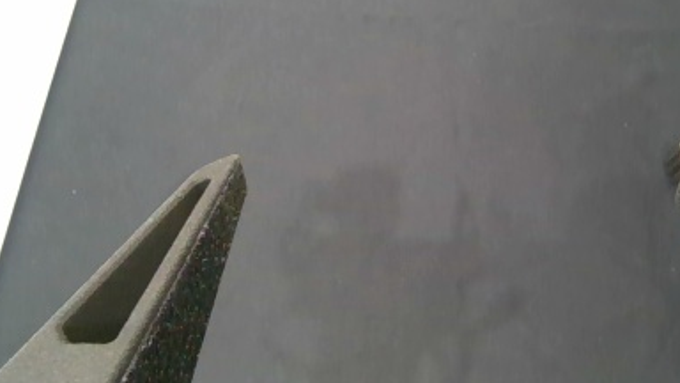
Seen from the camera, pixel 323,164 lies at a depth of 0.41 metres.
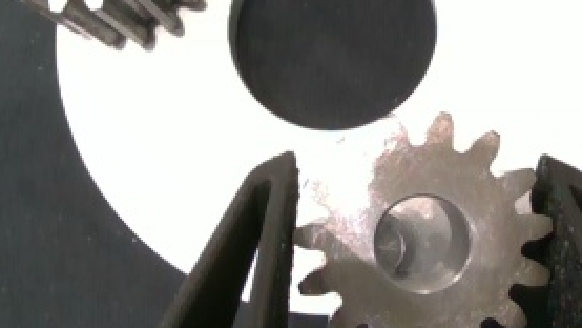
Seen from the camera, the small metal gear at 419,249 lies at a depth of 0.11 metres.
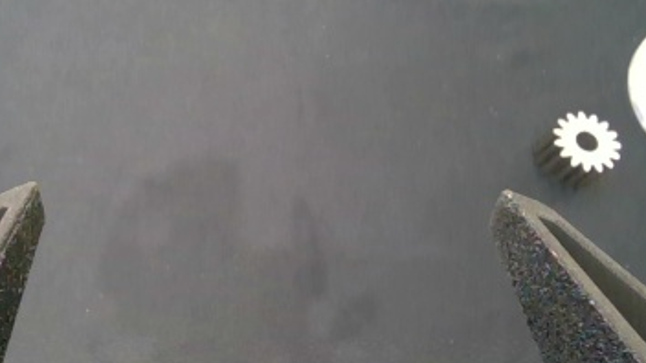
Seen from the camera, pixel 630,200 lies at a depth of 0.43 metres.
